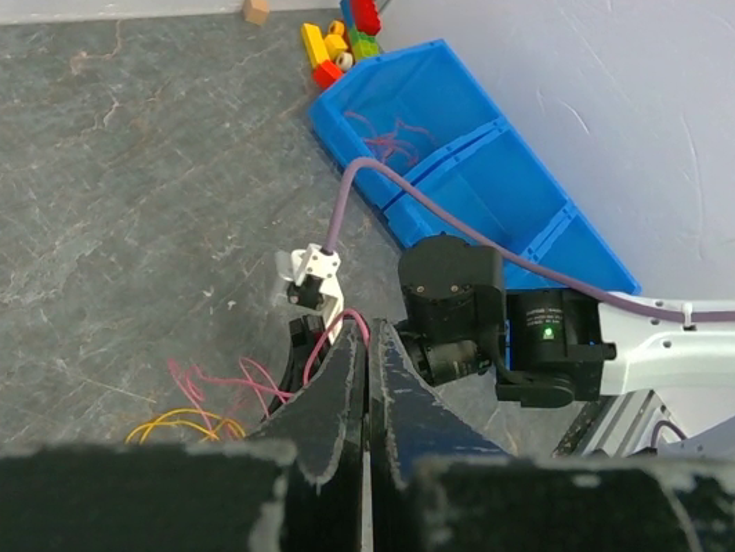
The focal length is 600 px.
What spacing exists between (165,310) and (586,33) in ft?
2.19

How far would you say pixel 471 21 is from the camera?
0.90 metres

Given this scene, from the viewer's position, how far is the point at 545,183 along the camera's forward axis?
835 mm

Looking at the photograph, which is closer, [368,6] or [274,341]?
[274,341]

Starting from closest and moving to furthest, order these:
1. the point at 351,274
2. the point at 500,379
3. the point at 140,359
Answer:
the point at 500,379 → the point at 140,359 → the point at 351,274

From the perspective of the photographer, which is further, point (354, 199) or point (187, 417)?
point (354, 199)

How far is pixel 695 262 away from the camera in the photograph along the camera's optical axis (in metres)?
0.83

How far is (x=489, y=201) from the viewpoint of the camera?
2.946 ft

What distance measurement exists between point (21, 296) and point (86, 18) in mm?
340

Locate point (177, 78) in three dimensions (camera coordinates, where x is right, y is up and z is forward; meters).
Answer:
(-0.217, 0.226, 0.675)

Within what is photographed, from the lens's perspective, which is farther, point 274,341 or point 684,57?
point 684,57

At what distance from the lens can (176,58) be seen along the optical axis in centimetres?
68.6

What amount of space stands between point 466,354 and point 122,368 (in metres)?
0.28

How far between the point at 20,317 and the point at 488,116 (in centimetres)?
63.5

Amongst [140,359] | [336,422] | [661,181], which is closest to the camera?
[336,422]

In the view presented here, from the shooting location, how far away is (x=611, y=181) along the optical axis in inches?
34.01

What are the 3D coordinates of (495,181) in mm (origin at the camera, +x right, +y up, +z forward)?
(190, 140, 881)

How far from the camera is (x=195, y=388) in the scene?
52.2 cm

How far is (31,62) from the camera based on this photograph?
575mm

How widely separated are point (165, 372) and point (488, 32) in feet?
2.27

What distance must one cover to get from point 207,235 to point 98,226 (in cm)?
10.3

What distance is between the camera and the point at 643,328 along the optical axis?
1.340 feet

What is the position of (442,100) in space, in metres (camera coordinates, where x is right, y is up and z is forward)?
(0.111, 0.259, 0.869)
